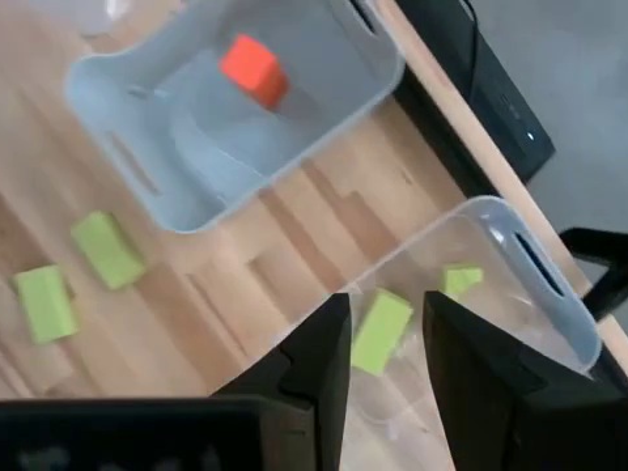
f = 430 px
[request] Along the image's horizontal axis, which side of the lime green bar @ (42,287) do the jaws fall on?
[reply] right
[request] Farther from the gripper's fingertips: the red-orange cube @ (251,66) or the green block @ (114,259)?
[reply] green block
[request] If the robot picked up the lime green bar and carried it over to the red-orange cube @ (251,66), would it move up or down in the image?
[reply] up
